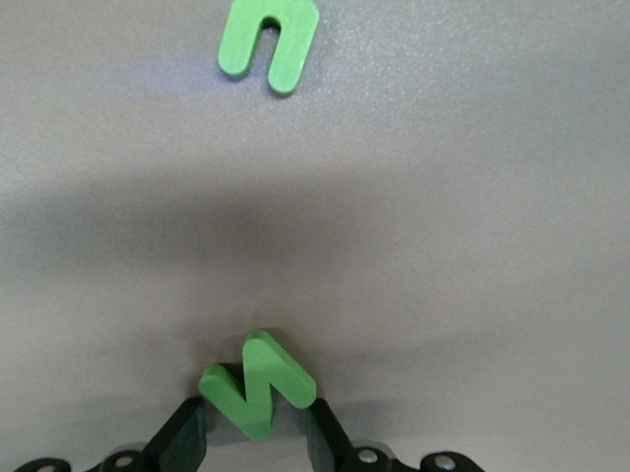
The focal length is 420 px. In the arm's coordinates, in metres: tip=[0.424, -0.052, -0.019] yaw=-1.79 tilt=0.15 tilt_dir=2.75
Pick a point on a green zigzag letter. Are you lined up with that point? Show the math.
Green zigzag letter: pixel (257, 387)
Going straight down, the gripper lands at: (255, 416)
Offset right in the picture ≈ 0.003 m
Offset up in the picture ≈ 0.023 m
Picture right, in the arm's axes = (cos(yaw), sin(yaw)) = (cos(-1.79), sin(-1.79)) = (-0.217, -0.976)
Picture up, in the arm's axes = (-sin(yaw), cos(yaw)) = (0.976, -0.217)
Move = offset right * picture right + offset up * picture up = 0.003 * (-0.217, -0.976) + 0.023 * (0.976, -0.217) = (0.022, -0.008) m
Goal = tip + move = (0.424, -0.052) + (0.022, -0.008) = (0.446, -0.060) m
Length of the move = sqrt(0.022^2 + (-0.008)^2) = 0.023 m
Lined up (within 0.02 m)? 0.023 >= 0.02, so no
